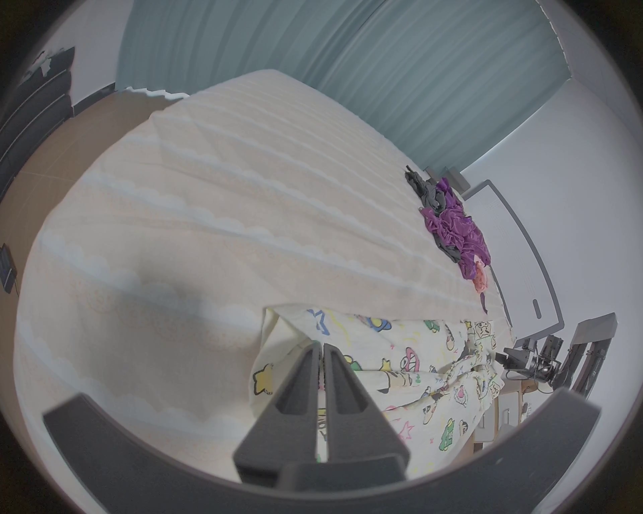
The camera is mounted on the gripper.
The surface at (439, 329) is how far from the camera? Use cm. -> 21.9 centimetres.
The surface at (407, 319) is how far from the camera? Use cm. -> 21.1 centimetres.
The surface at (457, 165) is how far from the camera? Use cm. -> 147.4 centimetres.
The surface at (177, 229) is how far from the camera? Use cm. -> 11.7 centimetres.
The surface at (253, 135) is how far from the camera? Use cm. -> 22.9 centimetres.
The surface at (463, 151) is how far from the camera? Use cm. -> 127.8 centimetres.
